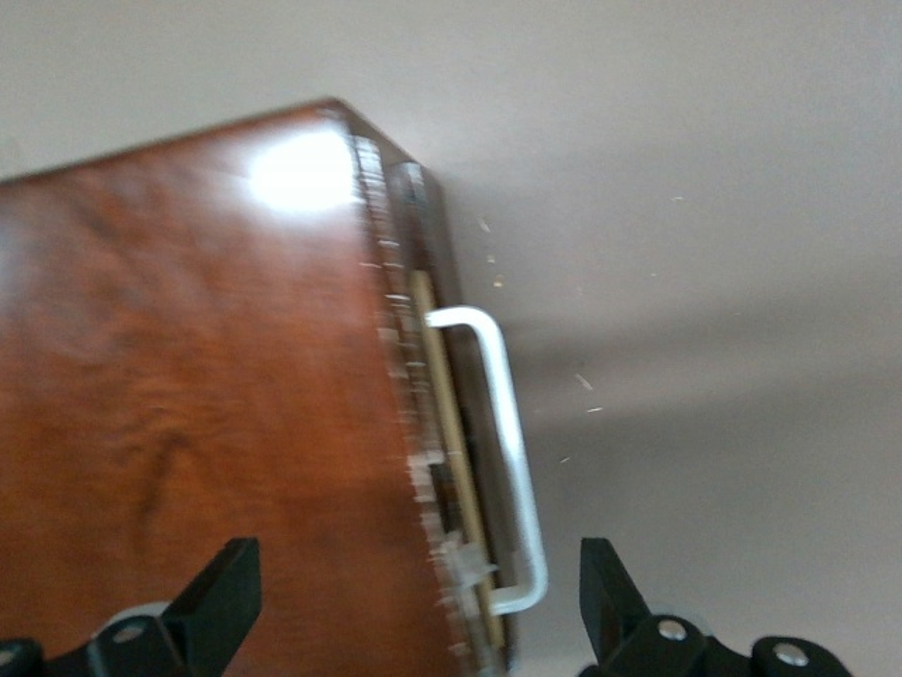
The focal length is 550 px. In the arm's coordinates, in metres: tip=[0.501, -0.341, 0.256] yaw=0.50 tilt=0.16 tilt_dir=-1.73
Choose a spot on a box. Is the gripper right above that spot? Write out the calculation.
Box: pixel (185, 397)
Going straight down, the gripper lands at: (453, 435)
Error right in the picture ≈ -0.108 m
Error up in the picture ≈ 0.028 m
Picture right, in the arm's axes = (cos(yaw), sin(yaw)) = (cos(0.50), sin(0.50)) = (0.878, 0.479)
Picture up, in the arm's axes = (-sin(yaw), cos(yaw)) = (-0.479, 0.878)
Move = error right × picture right + error up × picture up = -0.108 × (0.878, 0.479) + 0.028 × (-0.479, 0.878) = (-0.108, -0.027) m
New position = tip + move = (0.501, -0.341) + (-0.108, -0.027) = (0.393, -0.368) m
Length of the move = √((-0.108)² + (-0.027)²) = 0.111 m
Lined up (within 0.02 m)? 0.111 ≥ 0.02, so no
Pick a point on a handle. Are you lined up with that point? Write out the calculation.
Handle: pixel (512, 439)
Going straight down, the gripper lands at: (453, 435)
Error right in the picture ≈ 0.027 m
Error up in the picture ≈ -0.010 m
Picture right, in the arm's axes = (cos(yaw), sin(yaw)) = (cos(0.50), sin(0.50)) = (0.878, 0.479)
Picture up, in the arm's axes = (-sin(yaw), cos(yaw)) = (-0.479, 0.878)
Move = error right × picture right + error up × picture up = 0.027 × (0.878, 0.479) + (-0.010) × (-0.479, 0.878) = (0.028, 0.004) m
New position = tip + move = (0.501, -0.341) + (0.028, 0.004) = (0.529, -0.337) m
Length of the move = √(0.028² + 0.004²) = 0.028 m
Lined up (within 0.02 m)? 0.028 ≥ 0.02, so no
